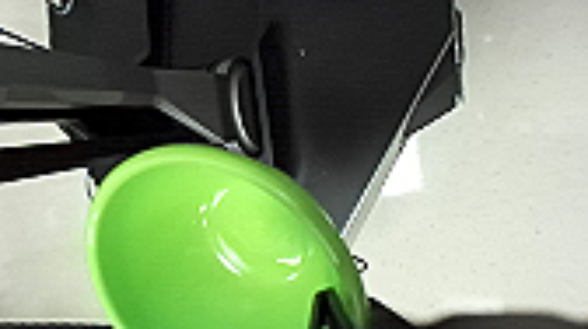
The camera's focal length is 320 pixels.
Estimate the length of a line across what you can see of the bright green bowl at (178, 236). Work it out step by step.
Physical size ≈ 11.5 cm
Opposite edges: (89, 236), (337, 236)
Size in the image = 337 − 89 = 248 px
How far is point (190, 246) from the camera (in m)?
0.169
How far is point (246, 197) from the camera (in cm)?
16.2
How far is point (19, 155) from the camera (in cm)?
17.9
